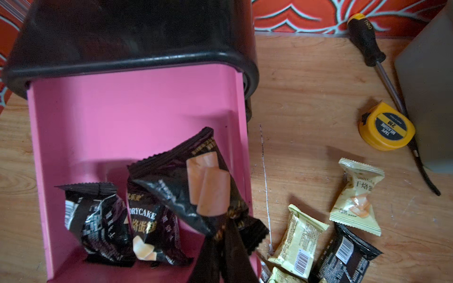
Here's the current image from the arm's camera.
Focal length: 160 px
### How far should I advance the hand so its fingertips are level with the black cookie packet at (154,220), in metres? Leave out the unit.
0.018

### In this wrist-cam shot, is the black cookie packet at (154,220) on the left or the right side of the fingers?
left

